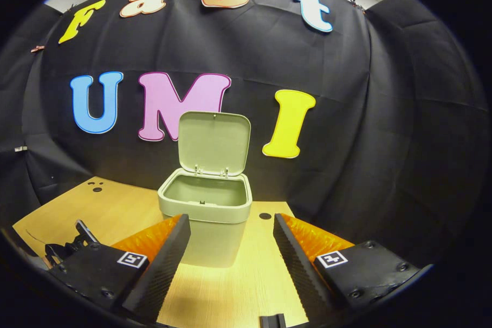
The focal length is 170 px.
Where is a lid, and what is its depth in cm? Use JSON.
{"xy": [213, 132], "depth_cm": 45.3}
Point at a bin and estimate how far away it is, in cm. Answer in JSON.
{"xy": [203, 191], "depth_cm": 54.1}
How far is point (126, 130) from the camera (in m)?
0.615
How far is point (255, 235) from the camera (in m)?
0.571
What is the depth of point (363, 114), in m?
0.584
